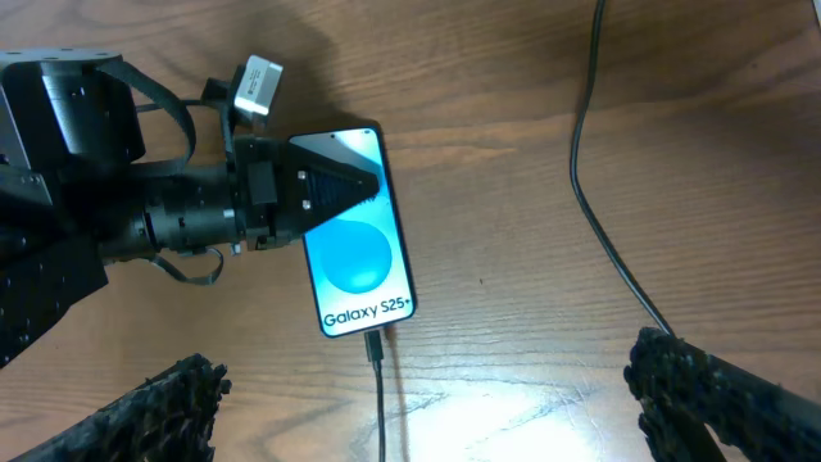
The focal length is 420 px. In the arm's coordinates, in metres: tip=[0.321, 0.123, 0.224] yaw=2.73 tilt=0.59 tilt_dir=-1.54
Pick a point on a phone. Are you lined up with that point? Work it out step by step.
Phone: pixel (359, 250)
Going straight down, the gripper lands at: (492, 303)
Gap right in the picture ≈ -0.103 m
Gap up in the picture ≈ 0.040 m
Picture right, in the arm's axes = (cos(yaw), sin(yaw)) = (cos(2.73), sin(2.73)) = (-0.916, 0.400)
Picture up, in the arm's axes = (-sin(yaw), cos(yaw)) = (-0.400, -0.916)
Move = gap right * picture right + gap up * picture up = -0.103 * (-0.916, 0.400) + 0.040 * (-0.400, -0.916) = (0.078, -0.078) m
New position = tip + move = (0.321, 0.123) + (0.078, -0.078) = (0.399, 0.045) m
Distance to move = sqrt(0.078^2 + (-0.078)^2) = 0.110 m
Lined up (within 0.02 m)? 0.110 >= 0.02, so no
